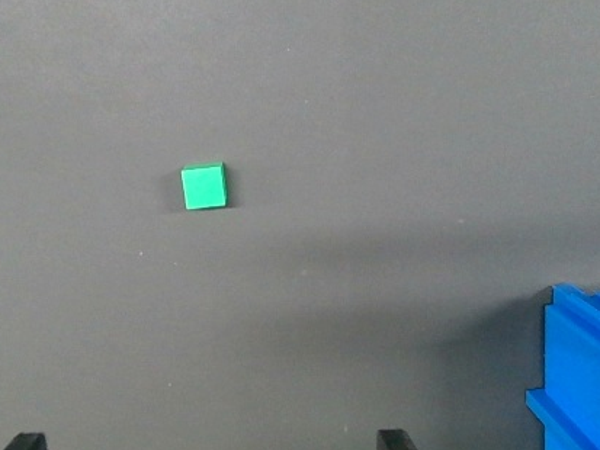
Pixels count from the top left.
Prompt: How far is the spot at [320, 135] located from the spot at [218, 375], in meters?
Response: 0.265 m

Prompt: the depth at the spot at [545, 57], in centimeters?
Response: 52.5 cm

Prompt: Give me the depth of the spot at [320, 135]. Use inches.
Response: 20.7 in

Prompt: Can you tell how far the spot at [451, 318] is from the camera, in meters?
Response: 0.581 m

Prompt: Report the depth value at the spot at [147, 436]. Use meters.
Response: 0.589 m

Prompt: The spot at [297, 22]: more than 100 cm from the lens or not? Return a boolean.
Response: false

